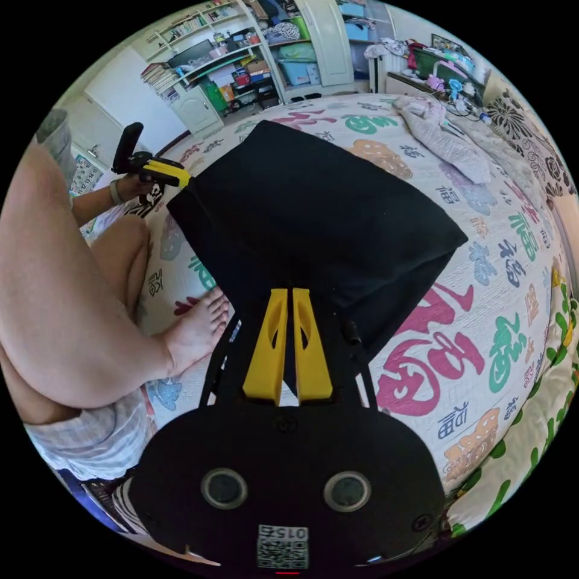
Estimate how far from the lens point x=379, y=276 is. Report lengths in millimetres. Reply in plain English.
The photo places point x=379, y=276 at a depth of 198 mm.

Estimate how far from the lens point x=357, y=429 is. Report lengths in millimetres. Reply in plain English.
The photo places point x=357, y=429 at a depth of 42 mm.

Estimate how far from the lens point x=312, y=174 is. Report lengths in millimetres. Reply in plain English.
The photo places point x=312, y=174 at a depth of 256 mm.

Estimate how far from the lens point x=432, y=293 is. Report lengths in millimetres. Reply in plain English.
The photo places point x=432, y=293 at a depth of 180 mm.

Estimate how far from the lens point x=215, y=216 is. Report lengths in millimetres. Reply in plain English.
The photo places point x=215, y=216 at a depth of 280 mm.

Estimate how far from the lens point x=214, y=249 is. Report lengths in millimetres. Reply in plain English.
The photo places point x=214, y=249 at a depth of 267 mm.

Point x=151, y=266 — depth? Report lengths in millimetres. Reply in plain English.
Relative to the camera, point x=151, y=266 sits at a depth of 328 mm.

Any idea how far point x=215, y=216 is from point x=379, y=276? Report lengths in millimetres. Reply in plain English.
The Euclidean distance from point x=215, y=216 to point x=379, y=276 measures 293 mm.

